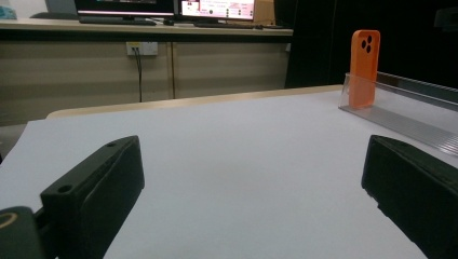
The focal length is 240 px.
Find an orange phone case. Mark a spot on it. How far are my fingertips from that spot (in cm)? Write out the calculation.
Where the fingertips would meet: pixel (249, 145), depth ~ 11.4 cm
Orange phone case: pixel (366, 38), depth ~ 46.2 cm
Ahead = object depth - fingertip depth = 46.2 - 11.4 = 34.8 cm
Right of the fingertips ~ 26.3 cm
Down from the fingertips ~ -18.9 cm
Straight-line distance = sqrt(ahead**2 + right**2 + down**2) = sqrt(34.8**2 + 26.3**2 + (-18.9)**2) = 47.5 cm
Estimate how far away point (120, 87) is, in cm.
139.7
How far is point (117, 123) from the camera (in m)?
0.373
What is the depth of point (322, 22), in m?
1.286
